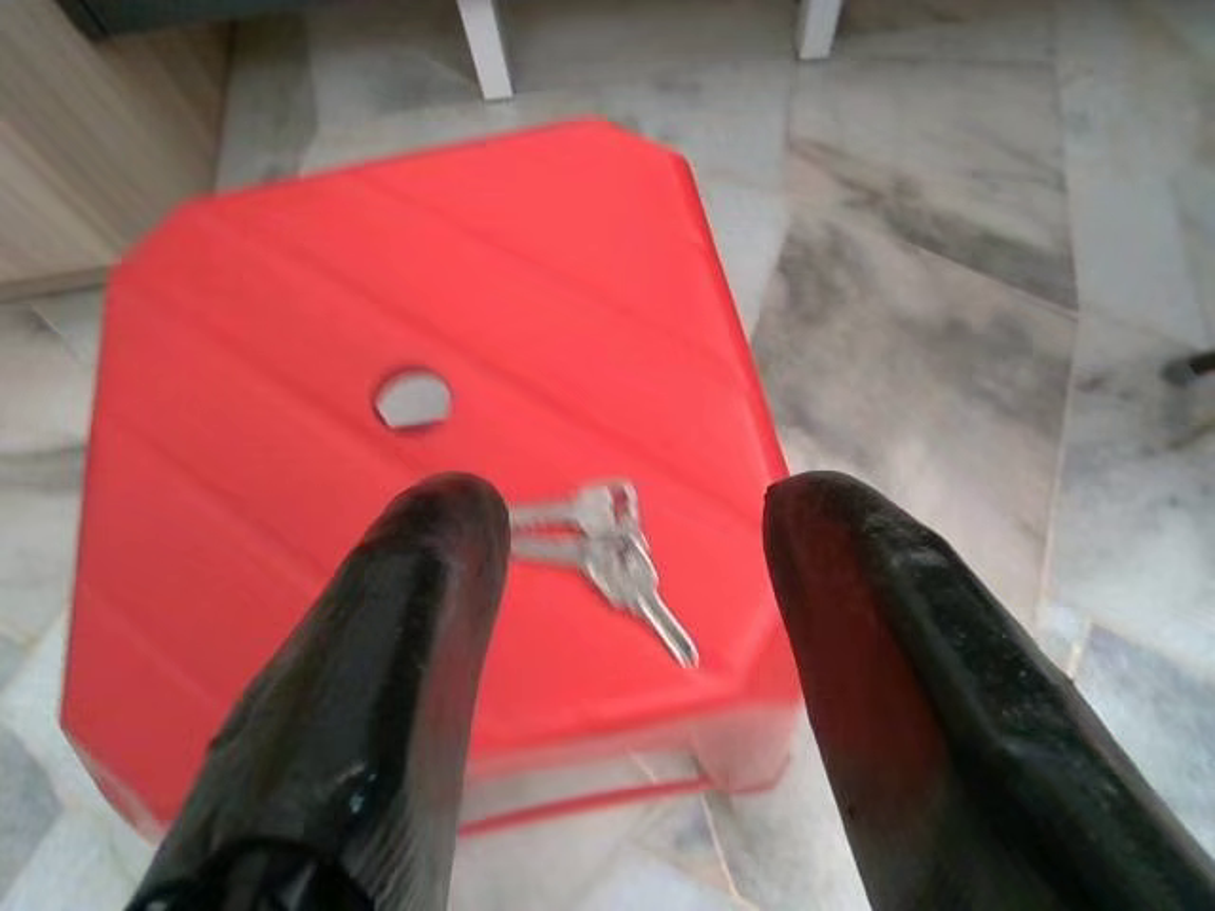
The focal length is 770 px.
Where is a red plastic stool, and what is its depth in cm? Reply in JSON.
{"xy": [538, 266], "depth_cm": 31.8}
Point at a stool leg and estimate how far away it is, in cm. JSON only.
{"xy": [496, 76], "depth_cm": 96.3}
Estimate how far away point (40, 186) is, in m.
0.71
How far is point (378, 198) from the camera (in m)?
0.34
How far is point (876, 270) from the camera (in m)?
0.85
